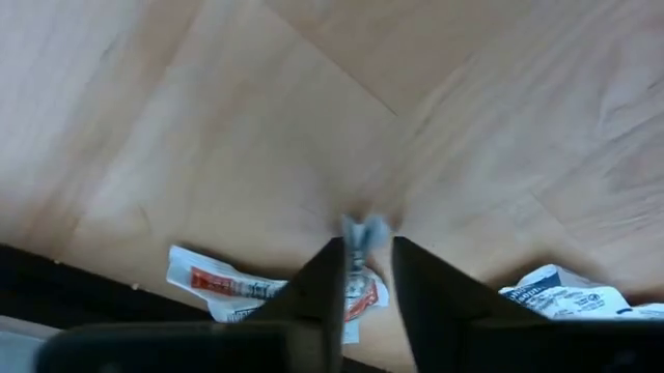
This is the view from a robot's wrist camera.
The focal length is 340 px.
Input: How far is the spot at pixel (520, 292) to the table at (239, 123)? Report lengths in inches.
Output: approx. 5 inches
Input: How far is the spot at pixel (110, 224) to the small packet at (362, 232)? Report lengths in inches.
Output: approx. 3 inches
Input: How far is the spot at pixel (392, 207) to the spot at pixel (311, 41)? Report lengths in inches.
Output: approx. 2 inches
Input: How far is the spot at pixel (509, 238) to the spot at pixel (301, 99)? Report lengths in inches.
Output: approx. 3 inches
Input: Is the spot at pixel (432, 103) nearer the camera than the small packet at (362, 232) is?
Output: yes
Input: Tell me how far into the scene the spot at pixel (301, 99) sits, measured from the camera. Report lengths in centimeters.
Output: approx. 8 centimeters
